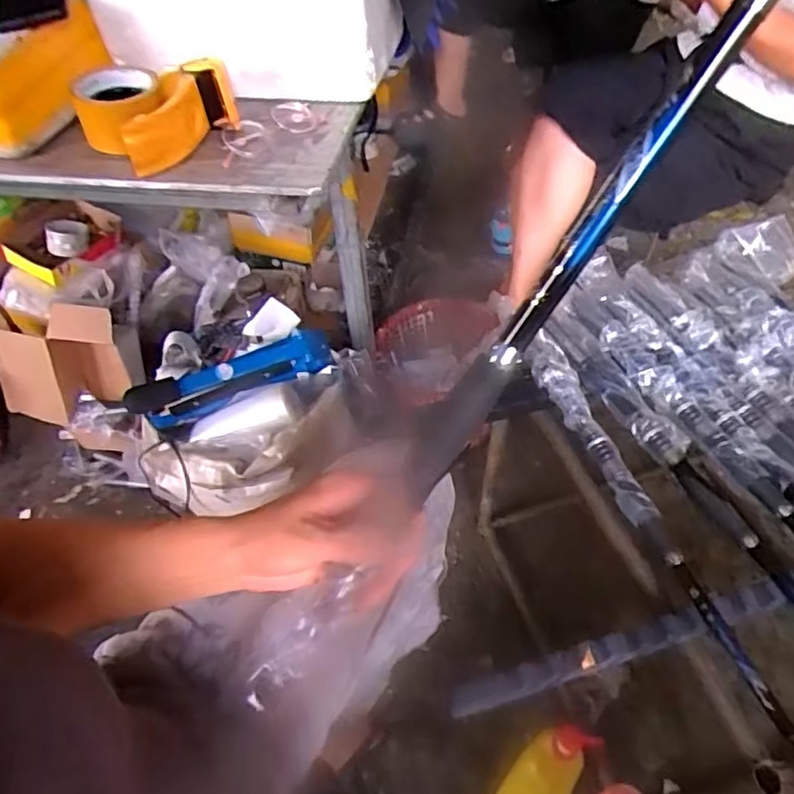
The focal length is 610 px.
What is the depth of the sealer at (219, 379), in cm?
94.2
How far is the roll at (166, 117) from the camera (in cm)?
68.2
